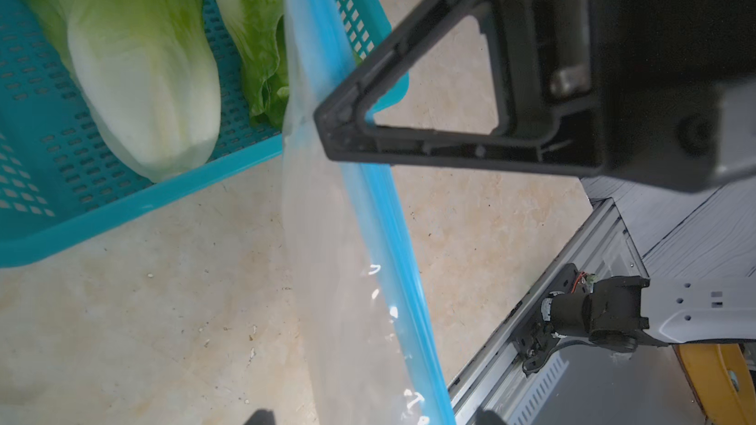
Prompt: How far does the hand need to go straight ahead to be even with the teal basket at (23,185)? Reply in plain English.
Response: The approach depth from the fingertips to the teal basket at (23,185) is about 159 millimeters.

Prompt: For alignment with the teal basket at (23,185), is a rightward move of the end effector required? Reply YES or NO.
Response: NO

